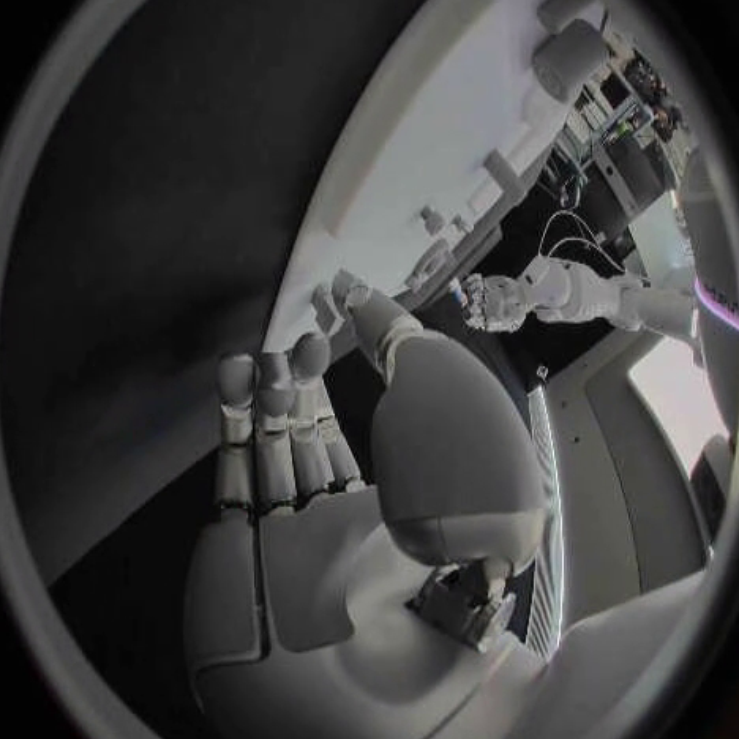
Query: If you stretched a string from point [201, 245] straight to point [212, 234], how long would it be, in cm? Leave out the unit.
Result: 0.6
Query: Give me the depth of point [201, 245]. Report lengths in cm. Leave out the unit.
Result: 6.2
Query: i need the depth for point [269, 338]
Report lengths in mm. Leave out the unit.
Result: 151
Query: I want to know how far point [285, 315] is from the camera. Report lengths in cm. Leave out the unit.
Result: 14.1
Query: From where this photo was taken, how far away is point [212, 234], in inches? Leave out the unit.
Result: 2.5
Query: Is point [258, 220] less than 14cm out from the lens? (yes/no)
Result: Yes
